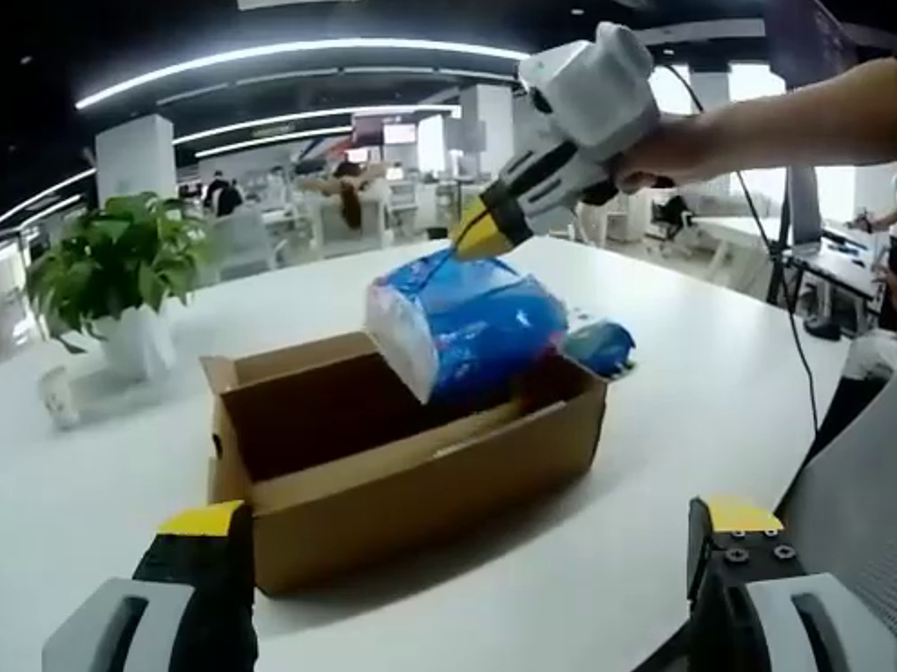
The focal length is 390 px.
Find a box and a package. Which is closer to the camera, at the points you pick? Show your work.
Box: pixel (328, 499), depth ≈ 19.1 cm
Package: pixel (457, 326), depth ≈ 25.3 cm
Comparison: 19.1 < 25.3
Closer to the camera: box
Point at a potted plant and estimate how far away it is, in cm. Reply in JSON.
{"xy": [144, 229], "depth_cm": 42.0}
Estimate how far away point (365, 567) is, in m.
0.230
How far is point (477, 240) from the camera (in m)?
0.274
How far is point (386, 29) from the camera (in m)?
3.420
